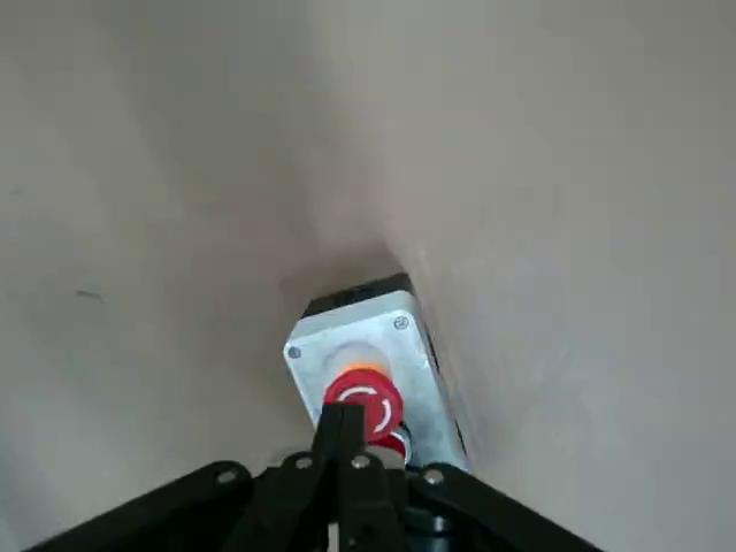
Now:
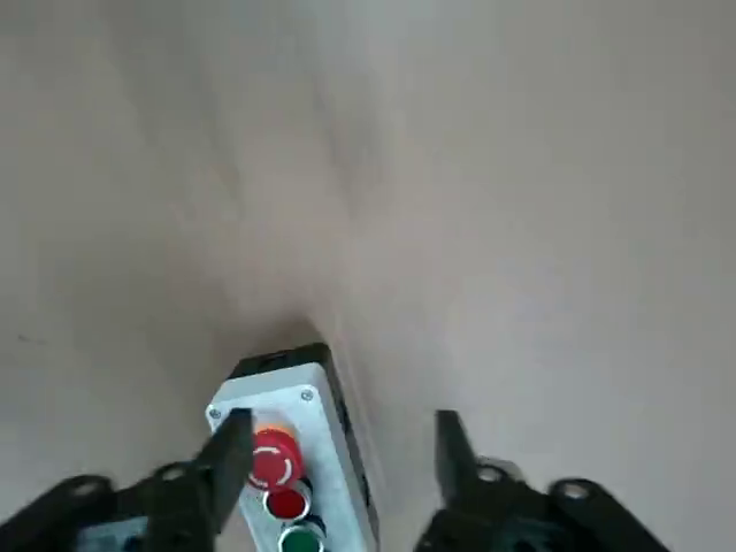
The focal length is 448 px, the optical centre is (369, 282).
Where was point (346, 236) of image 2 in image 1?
[426, 144]
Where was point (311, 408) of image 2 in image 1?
[405, 337]
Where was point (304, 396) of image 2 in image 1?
[397, 324]
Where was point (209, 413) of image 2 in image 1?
[288, 353]
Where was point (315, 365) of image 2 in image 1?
[404, 292]
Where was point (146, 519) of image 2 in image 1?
on the gripper
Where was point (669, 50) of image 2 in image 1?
out of view
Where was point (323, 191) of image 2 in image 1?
[397, 92]
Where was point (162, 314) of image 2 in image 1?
[223, 255]
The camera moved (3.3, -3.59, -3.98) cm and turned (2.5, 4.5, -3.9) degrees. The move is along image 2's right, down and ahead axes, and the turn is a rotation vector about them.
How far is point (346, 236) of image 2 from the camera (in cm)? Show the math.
In image 1: (426, 144)
Lens distortion: small
With the camera's turn undone = (426, 144) rotated by (-2.5, -4.5, 3.9) degrees = (398, 169)
Disparity in y = 169 − 236 = -67 px
Pixels from centre = 169 − 282 = -113 px
Depth = (focal length × move down − pixels from centre × move ahead) / disparity = (448 × (-3.59) − (-113) × (-3.98)) / (-67) = (-1608.32 − 449.74) / (-67) = -2058.06 / (-67) = 30.7 cm
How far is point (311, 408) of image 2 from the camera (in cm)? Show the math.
In image 1: (405, 337)
Lens distortion: small
With the camera's turn undone = (405, 337) rotated by (-2.5, -4.5, 3.9) degrees = (365, 358)
Disparity in x = 365 − 311 = 54 px
Pixels from centre = 365 − 369 = -4 px
Depth = (focal length × move right − pixels from centre × move ahead) / disparity = (448 × 3.3 − (-4) × (-3.98)) / 54 = (1478.4 − 15.92) / 54 = 1462.48 / 54 = 27.1 cm
